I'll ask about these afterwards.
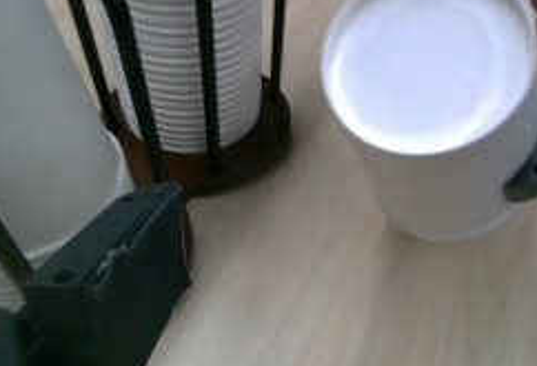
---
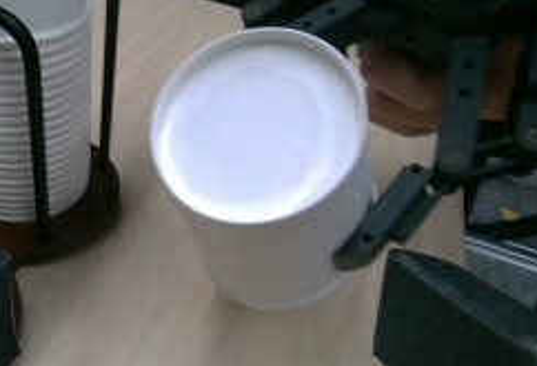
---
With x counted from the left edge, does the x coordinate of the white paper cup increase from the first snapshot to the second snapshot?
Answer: no
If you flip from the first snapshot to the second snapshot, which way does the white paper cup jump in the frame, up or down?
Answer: down
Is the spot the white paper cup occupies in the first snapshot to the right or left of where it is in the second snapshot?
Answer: right
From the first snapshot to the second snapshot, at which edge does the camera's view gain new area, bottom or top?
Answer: top
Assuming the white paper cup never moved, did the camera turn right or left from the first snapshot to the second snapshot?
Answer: right
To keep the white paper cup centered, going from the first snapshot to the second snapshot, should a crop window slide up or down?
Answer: down
